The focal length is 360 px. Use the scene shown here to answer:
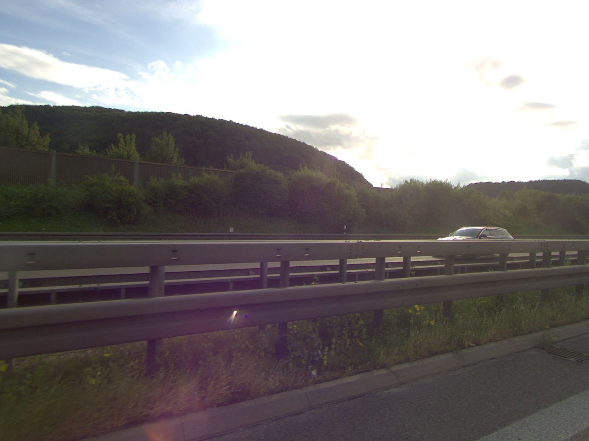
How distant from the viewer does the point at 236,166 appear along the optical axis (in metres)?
33.4

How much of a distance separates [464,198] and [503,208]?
12.2 m

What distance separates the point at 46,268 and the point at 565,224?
211ft

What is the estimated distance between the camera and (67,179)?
79.1 ft

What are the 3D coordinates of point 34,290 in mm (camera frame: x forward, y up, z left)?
(3646, -670, 2593)

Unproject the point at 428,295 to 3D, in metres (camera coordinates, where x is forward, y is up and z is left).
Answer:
(4.44, -0.88, -1.65)

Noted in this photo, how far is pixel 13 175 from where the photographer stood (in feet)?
74.7

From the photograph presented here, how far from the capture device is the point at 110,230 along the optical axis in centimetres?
2110

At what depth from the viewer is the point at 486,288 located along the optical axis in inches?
198

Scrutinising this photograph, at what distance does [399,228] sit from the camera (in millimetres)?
33711

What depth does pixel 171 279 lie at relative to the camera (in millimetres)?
4363

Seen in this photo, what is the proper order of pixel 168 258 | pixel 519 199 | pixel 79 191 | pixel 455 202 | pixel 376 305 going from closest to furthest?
1. pixel 168 258
2. pixel 376 305
3. pixel 79 191
4. pixel 455 202
5. pixel 519 199

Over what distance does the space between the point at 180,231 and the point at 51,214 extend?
23.1 ft

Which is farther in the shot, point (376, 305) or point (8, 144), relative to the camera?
point (8, 144)

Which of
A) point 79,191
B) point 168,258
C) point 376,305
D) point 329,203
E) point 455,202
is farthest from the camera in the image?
point 455,202

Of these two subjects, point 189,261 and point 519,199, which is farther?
point 519,199

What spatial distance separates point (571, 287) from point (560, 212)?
5525 centimetres

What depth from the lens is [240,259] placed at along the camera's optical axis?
11.2 ft

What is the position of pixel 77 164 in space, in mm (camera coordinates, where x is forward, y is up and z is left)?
(24541, 3635, 14550)

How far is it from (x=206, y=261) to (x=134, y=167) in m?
25.9

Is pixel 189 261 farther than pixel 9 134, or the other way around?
pixel 9 134

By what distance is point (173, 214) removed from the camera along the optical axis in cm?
2452

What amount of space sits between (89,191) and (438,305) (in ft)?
71.6
